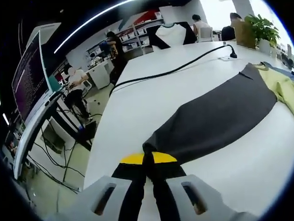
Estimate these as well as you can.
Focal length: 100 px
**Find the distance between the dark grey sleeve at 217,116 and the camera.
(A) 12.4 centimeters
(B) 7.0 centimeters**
(A) 12.4 centimeters

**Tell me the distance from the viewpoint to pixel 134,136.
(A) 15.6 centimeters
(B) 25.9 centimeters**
(A) 15.6 centimeters

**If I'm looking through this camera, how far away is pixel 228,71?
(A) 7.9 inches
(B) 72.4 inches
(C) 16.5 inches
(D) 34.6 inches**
(A) 7.9 inches

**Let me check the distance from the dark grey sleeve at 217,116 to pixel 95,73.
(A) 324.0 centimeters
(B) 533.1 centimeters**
(A) 324.0 centimeters

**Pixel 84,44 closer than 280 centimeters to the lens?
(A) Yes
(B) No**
(B) No

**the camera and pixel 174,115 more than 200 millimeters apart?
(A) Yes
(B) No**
(B) No

